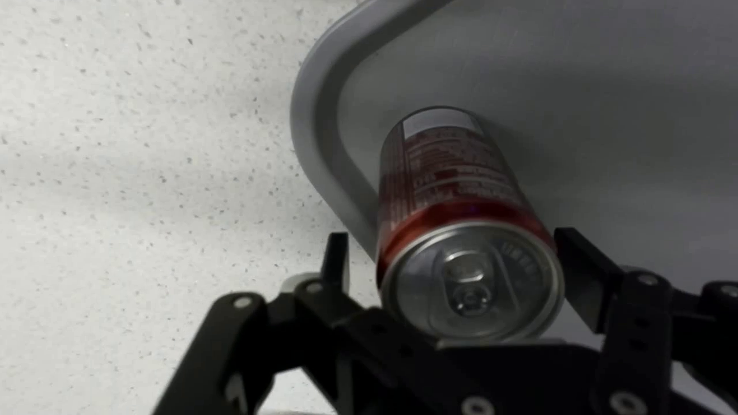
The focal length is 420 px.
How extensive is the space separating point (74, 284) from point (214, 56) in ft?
0.59

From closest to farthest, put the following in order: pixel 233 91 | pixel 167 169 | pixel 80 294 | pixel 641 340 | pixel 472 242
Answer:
pixel 641 340 → pixel 472 242 → pixel 233 91 → pixel 167 169 → pixel 80 294

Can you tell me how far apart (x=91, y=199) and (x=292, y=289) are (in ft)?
0.58

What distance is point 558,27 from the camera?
184mm

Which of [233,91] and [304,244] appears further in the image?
[304,244]

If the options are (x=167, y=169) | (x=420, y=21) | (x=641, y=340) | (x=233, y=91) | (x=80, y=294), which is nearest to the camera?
(x=641, y=340)

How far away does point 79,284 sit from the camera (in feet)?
0.87

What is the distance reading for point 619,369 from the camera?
77 mm

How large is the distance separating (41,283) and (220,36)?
20.3 cm

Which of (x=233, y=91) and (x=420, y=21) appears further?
(x=233, y=91)

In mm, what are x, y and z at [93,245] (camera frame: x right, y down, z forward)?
(-166, 25, 250)

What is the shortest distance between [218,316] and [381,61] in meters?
0.14

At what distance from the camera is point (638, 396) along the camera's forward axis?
70 mm

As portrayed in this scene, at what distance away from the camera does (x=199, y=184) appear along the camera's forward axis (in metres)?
0.23

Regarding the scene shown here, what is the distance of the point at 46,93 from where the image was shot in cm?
20.6

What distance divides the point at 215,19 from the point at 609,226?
0.744 ft

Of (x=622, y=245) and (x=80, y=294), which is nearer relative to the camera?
(x=622, y=245)

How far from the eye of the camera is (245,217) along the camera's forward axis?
23.9 cm

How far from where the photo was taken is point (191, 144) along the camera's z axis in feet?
0.71

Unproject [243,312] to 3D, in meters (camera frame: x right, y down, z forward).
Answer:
(-0.032, 0.027, 0.105)

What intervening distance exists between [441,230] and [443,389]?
0.180ft

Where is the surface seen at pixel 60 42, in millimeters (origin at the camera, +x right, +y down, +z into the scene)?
(-143, -74, 193)

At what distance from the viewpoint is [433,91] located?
0.652 feet
